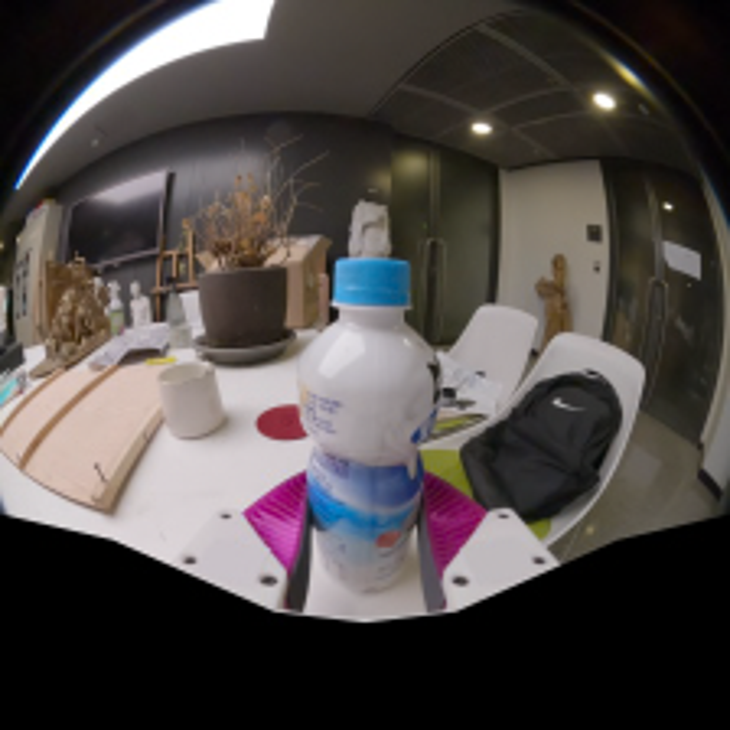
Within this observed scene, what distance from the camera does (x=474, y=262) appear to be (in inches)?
138.29

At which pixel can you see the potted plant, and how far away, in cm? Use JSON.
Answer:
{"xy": [242, 268], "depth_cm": 58.1}

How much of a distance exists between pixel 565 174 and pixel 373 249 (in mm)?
2782

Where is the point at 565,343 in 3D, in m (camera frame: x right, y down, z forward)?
(0.610, -0.060, 0.717)

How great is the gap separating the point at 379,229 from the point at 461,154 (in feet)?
7.194

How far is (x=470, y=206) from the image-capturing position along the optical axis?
3231 mm

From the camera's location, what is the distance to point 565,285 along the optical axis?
2.699 meters

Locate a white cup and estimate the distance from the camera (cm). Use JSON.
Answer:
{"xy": [193, 399], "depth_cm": 30.5}

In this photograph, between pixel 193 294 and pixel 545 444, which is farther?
pixel 193 294

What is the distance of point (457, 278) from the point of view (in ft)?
11.474

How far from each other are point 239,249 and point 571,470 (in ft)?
2.953

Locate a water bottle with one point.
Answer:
[369, 425]

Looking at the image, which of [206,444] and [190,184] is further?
[190,184]

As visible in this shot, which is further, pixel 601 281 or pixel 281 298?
pixel 601 281

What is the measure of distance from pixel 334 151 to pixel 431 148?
137.3cm

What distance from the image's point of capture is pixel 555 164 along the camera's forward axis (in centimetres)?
226.6

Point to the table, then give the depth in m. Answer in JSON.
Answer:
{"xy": [197, 490], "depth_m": 0.229}

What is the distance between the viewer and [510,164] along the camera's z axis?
115.94 inches

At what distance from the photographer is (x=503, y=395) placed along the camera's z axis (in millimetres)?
1056

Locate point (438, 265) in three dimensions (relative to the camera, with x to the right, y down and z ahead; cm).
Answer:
(88.8, -121.5, 332.0)

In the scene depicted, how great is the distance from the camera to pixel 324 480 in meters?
0.103
